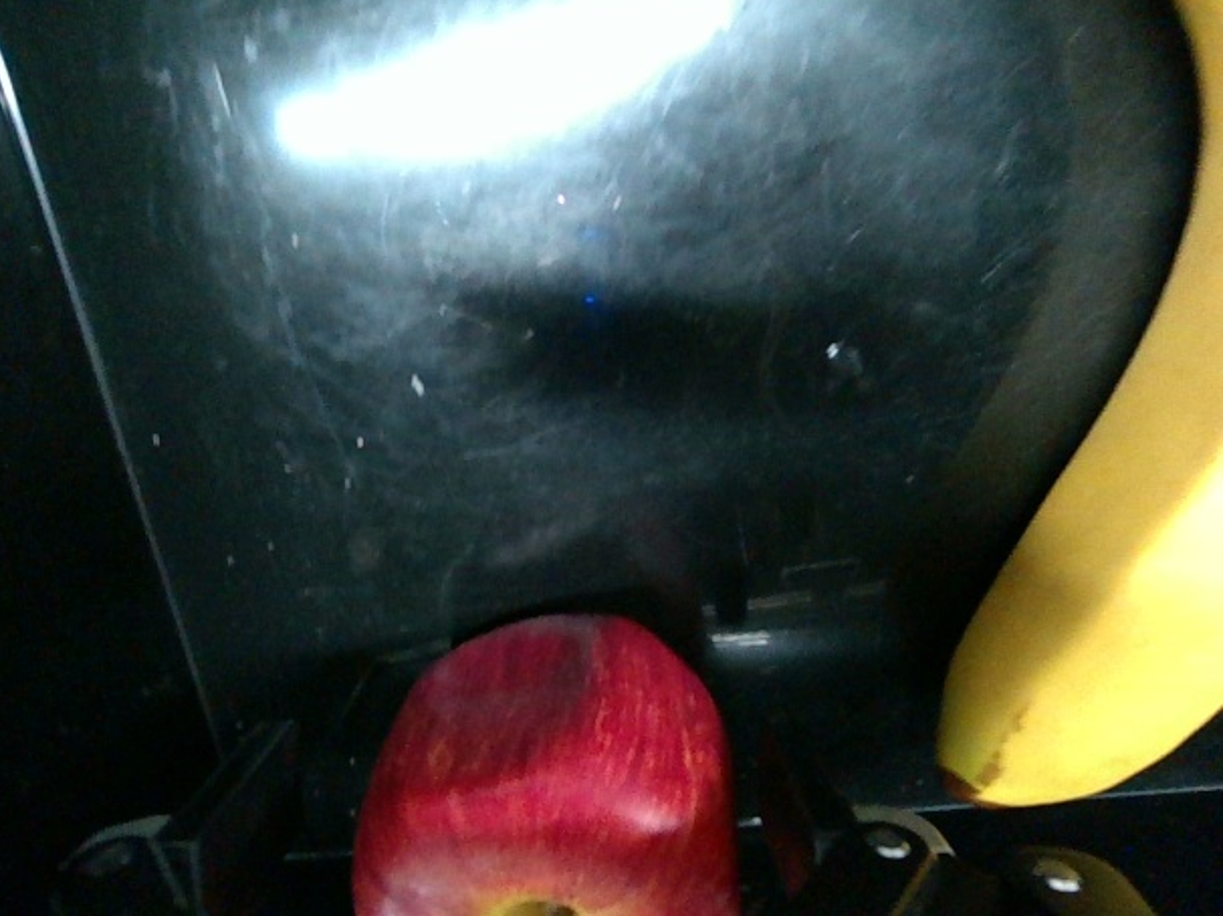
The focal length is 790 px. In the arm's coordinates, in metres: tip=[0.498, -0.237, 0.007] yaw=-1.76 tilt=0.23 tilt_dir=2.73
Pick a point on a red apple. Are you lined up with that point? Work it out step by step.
Red apple: pixel (537, 757)
Going straight down, the gripper lands at: (541, 692)
Error right in the image ≈ 0.006 m
Error up in the image ≈ 0.028 m (measured parallel to the ground, though from here the point appears below the landing spot)
Image right, in the arm's axes = (cos(yaw), sin(yaw)) = (cos(-1.76), sin(-1.76)) = (-0.188, -0.982)
Image up, in the arm's axes = (-sin(yaw), cos(yaw)) = (0.982, -0.188)
Move = error right * image right + error up * image up = 0.006 * (-0.188, -0.982) + 0.028 * (0.982, -0.188) = (0.026, -0.011) m
Goal = tip + move = (0.498, -0.237) + (0.026, -0.011) = (0.524, -0.248) m
Length of the move = sqrt(0.026^2 + (-0.011)^2) = 0.028 m
Lined up (within 0.02 m)? 0.028 >= 0.02, so no
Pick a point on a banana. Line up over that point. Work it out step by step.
Banana: pixel (1123, 612)
Going straight down, the gripper lands at: (541, 692)
Error right in the image ≈ 0.102 m
Error up in the image ≈ 0.041 m
Image right, in the arm's axes = (cos(yaw), sin(yaw)) = (cos(-1.76), sin(-1.76)) = (-0.188, -0.982)
Image up, in the arm's axes = (-sin(yaw), cos(yaw)) = (0.982, -0.188)
Move = error right * image right + error up * image up = 0.102 * (-0.188, -0.982) + 0.041 * (0.982, -0.188) = (0.021, -0.108) m
Goal = tip + move = (0.498, -0.237) + (0.021, -0.108) = (0.519, -0.345) m
Length of the move = sqrt(0.021^2 + (-0.108)^2) = 0.110 m
Lined up already (within 0.02 m)? 0.110 >= 0.02, so no
